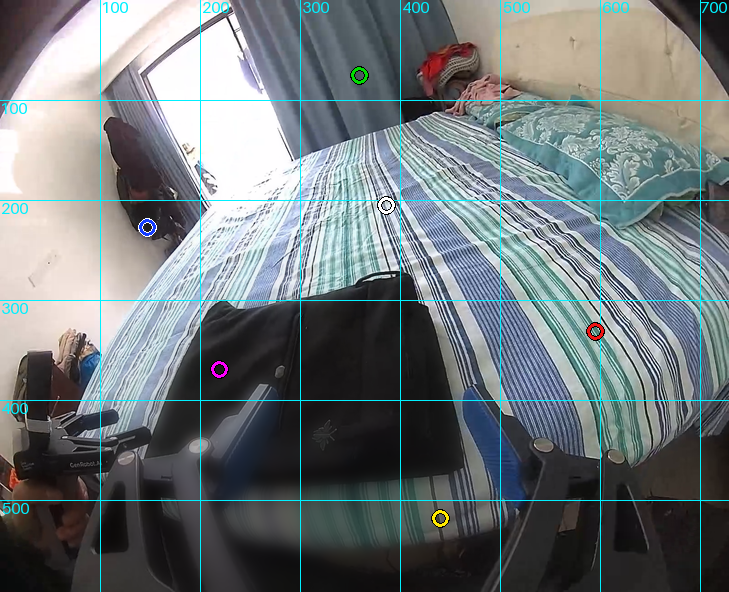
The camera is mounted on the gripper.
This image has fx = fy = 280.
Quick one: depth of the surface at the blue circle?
Its depth is about 192.0 centimetres.
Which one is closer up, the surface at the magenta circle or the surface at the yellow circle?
The surface at the yellow circle is closer to the camera.
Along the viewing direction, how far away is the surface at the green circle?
160.6 centimetres, roughly.
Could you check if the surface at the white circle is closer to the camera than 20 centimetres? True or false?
false
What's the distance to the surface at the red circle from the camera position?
The camera is 20.7 centimetres from the surface at the red circle.
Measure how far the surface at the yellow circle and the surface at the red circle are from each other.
Estimated: 22.0 centimetres.
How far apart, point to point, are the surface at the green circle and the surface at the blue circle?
Around 227.9 centimetres.
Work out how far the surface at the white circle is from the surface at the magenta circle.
Somewhere around 48.7 centimetres.
